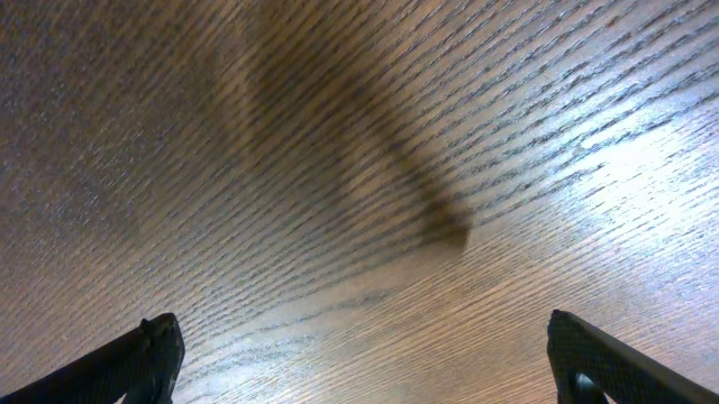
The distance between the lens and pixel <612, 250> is 115 millimeters.
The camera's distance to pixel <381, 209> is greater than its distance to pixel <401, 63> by 21 millimeters.
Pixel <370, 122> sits 98 millimeters from the camera.
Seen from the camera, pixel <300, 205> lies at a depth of 112 millimeters.
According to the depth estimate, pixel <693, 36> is 84 millimeters from the camera.
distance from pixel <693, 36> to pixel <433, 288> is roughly 96 millimeters
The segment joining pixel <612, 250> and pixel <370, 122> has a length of 88 millimeters.
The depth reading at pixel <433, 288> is 126 millimeters.
